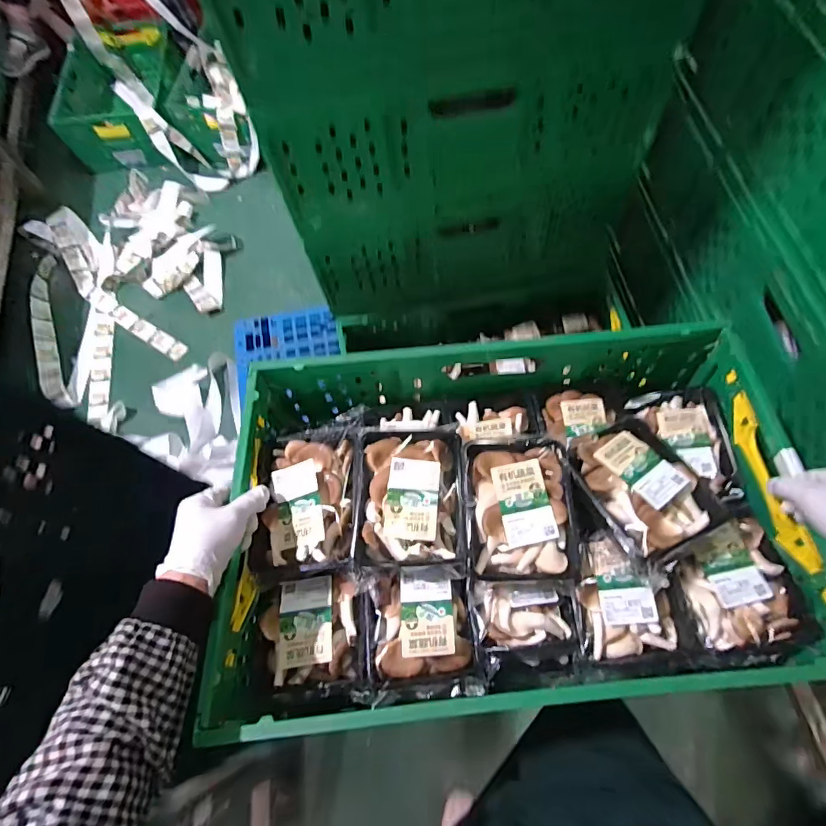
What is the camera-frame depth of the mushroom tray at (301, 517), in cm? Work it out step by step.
Opposite edges: (299, 438), (299, 576)
Actual size parallel to the image plane ~ 15.4 cm
Apparent size = 576 - 438 = 138 px
Focal length ~ 470 px
Depth = focal length * actual size / apparent size = 470 * 15.4 / 138 = 52.4 cm
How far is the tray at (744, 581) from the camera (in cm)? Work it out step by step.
Opposite edges: (703, 538), (777, 660)
Actual size parallel to the image plane ~ 15.6 cm
Apparent size = sqrt((777 - 703)**2 + (660 - 538)**2) = 143 px
Depth = focal length * actual size / apparent size = 470 * 15.6 / 143 = 51.3 cm
